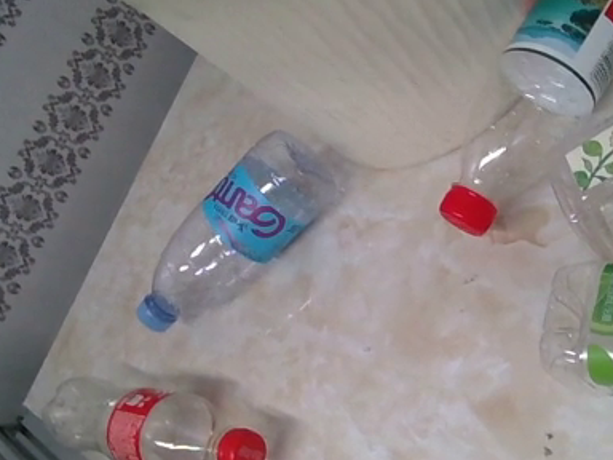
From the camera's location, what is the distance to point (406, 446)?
1.184 ft

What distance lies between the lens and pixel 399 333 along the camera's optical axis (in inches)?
15.86

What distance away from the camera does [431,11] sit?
1.170ft

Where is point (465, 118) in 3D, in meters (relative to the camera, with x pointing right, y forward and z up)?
(0.106, 0.419, 0.074)

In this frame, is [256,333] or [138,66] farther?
[138,66]

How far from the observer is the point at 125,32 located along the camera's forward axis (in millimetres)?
817

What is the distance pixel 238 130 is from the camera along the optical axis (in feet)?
2.15

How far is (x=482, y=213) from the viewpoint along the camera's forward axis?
356mm

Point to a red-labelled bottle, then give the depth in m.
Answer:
[585, 2], 0.346 m

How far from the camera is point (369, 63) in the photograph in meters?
0.37

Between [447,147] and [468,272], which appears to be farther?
[447,147]

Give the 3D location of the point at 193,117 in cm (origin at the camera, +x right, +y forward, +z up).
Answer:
(-12.5, 73.8, 12.5)

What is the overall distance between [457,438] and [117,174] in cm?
60.9

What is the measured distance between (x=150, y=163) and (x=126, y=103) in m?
0.11

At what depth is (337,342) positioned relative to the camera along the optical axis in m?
0.44

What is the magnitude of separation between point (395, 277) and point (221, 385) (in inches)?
6.81

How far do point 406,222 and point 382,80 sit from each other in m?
0.11

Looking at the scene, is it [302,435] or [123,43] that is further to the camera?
[123,43]
